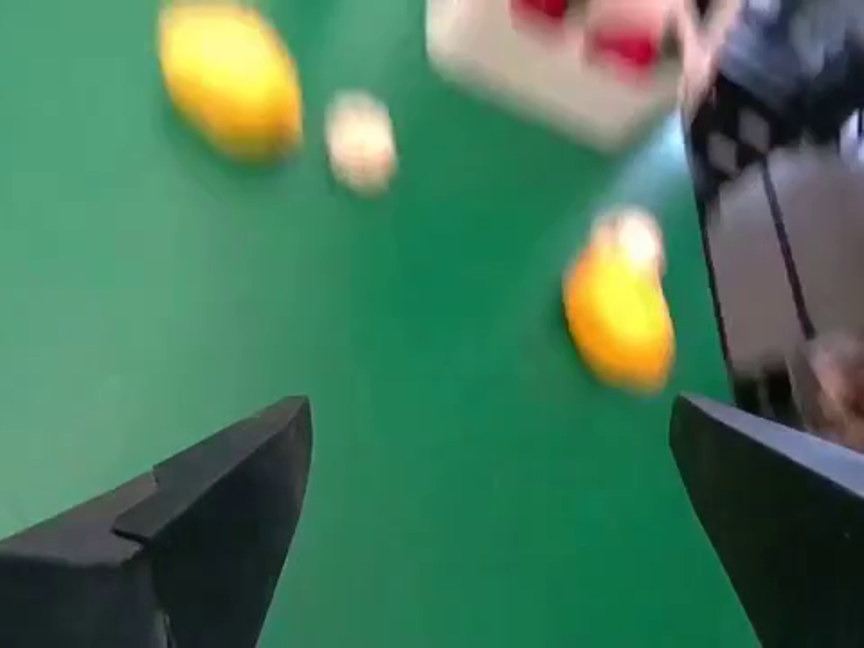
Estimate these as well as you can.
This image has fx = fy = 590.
Q: depth of the small white garlic-like bulb located at (362, 144)
A: 0.308m
Q: From this photo, how wide is the small white garlic-like bulb located at (362, 144)?
A: 0.036m
Q: How far back from the lens is the yellow lemon located at (225, 62)?
A: 0.265m
